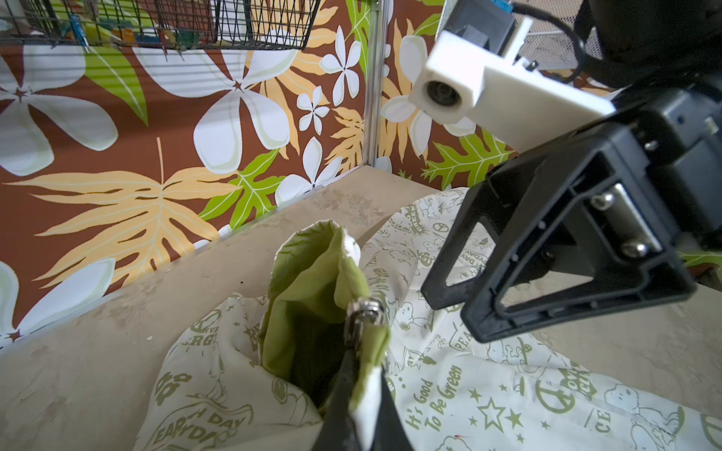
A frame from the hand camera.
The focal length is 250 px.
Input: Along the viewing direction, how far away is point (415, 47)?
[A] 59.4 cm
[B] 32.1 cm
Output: A
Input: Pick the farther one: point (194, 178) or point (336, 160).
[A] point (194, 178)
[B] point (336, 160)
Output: B
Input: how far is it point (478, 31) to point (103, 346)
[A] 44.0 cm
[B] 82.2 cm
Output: A
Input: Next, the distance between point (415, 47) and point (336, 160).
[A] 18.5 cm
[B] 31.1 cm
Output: B
